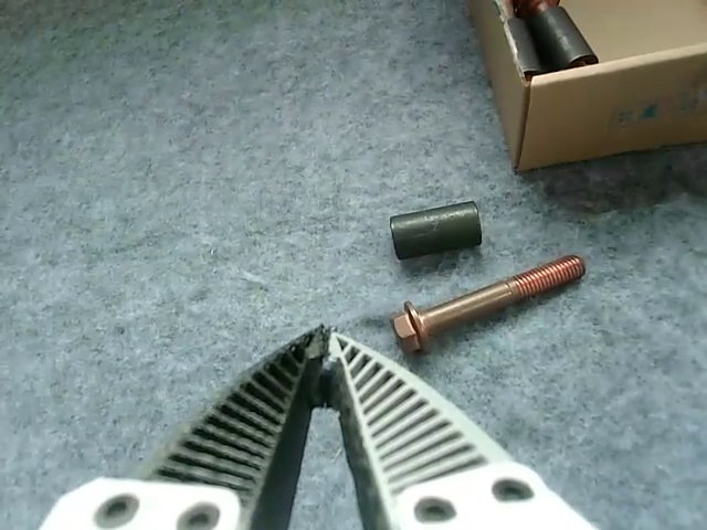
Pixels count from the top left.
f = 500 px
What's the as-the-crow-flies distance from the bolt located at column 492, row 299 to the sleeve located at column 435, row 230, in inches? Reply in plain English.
Measured point to point, the bolt located at column 492, row 299 and the sleeve located at column 435, row 230 are 1.3 in apart.
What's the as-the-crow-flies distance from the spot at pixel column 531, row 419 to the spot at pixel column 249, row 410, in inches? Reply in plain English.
Measured point to point, the spot at pixel column 531, row 419 and the spot at pixel column 249, row 410 are 4.4 in apart.
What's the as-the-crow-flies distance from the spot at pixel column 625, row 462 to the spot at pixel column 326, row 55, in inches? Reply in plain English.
Measured point to point, the spot at pixel column 625, row 462 and the spot at pixel column 326, row 55 are 9.1 in apart.
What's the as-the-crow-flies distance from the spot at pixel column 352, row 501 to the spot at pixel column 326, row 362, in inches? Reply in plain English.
Measured point to point, the spot at pixel column 352, row 501 and the spot at pixel column 326, row 362 are 3.1 in apart.
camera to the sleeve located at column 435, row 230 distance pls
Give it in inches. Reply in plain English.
Looking through the camera, the sleeve located at column 435, row 230 is about 7.6 in away.
